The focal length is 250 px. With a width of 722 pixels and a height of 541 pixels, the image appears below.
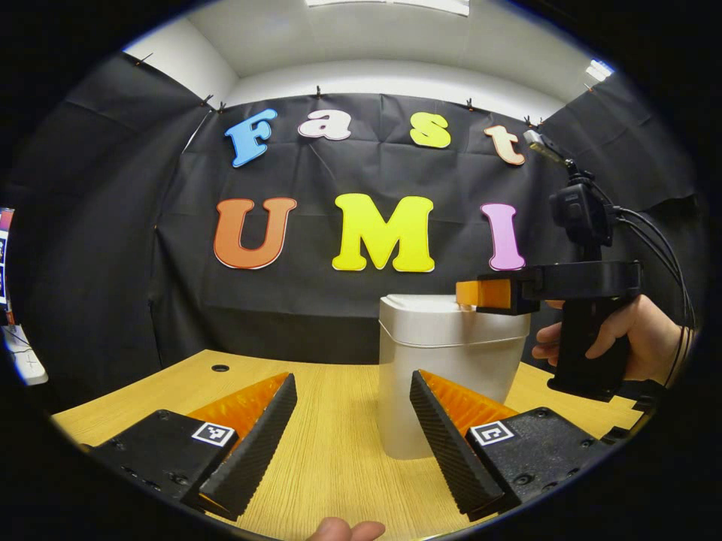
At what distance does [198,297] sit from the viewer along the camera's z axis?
70.4cm

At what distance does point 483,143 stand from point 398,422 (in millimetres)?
1209

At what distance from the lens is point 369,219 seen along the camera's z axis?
0.82 meters

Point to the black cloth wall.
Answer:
[105,263]

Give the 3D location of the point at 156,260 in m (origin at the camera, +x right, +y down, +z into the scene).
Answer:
(-0.747, -0.048, 0.637)

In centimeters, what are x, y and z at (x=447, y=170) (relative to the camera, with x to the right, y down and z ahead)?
(36.3, -47.7, 87.7)

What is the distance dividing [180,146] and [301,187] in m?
0.62

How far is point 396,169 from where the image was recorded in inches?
33.74

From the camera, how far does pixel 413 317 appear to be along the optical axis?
9.85 inches

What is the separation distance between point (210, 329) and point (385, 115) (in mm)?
1222

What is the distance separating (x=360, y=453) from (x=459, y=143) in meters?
1.25

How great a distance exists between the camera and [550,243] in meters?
0.75

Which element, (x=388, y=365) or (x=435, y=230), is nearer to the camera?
(x=388, y=365)

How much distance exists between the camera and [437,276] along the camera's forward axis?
81.8cm

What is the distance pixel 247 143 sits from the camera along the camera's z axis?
2.638ft

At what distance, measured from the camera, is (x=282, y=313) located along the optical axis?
73.3 cm

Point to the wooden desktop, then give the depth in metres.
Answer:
(331, 451), 0.278 metres

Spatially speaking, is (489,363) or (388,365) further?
(388,365)

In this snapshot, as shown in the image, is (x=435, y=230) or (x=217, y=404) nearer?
(x=217, y=404)
